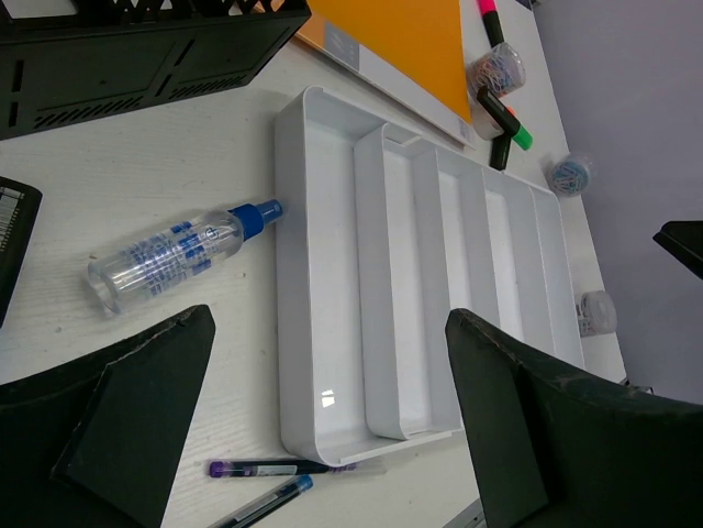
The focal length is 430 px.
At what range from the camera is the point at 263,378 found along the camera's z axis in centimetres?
29.6

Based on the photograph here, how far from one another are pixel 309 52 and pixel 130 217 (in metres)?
0.227

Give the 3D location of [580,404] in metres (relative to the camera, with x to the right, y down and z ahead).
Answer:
(0.037, 0.021, 0.066)

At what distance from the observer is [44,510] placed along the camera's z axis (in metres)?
0.071

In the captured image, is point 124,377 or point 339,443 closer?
point 124,377

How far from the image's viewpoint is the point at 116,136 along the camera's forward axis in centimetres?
26.4

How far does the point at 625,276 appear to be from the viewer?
0.759 m

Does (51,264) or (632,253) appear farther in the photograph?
(632,253)

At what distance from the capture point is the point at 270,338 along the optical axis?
30.6cm

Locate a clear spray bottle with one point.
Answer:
[176,255]

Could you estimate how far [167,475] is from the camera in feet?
0.370

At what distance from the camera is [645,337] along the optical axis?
74.7 centimetres

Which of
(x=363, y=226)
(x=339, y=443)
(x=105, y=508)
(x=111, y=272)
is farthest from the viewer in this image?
(x=363, y=226)

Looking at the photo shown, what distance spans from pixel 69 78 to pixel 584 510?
25.1 cm

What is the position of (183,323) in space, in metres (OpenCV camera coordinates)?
(-0.046, 0.016, 0.124)

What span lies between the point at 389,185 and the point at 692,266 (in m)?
0.419

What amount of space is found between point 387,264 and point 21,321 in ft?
0.777

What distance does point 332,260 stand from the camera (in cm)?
35.2
